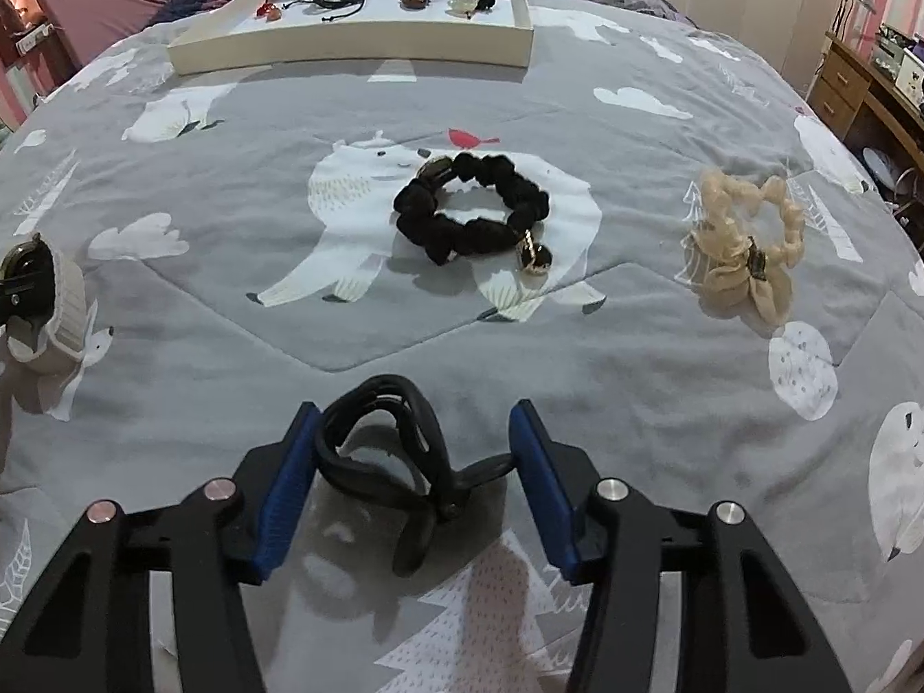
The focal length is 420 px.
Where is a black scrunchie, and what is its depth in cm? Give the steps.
Position in the image: (421, 222)
Opposite edges: (393, 204), (547, 216)
Size in the image = √((547 − 393)² + (216 − 204)²) = 154 px
Actual size ≈ 7.0 cm
Distance = focal length × actual size / size in the image = 420 × 7.0 / 154 = 19.1 cm
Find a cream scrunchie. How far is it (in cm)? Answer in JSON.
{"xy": [749, 269], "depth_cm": 15.6}
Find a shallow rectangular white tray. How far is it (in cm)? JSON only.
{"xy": [231, 36], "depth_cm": 28.9}
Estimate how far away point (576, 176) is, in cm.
21.0
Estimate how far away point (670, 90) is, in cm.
27.6
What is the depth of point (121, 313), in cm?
17.2
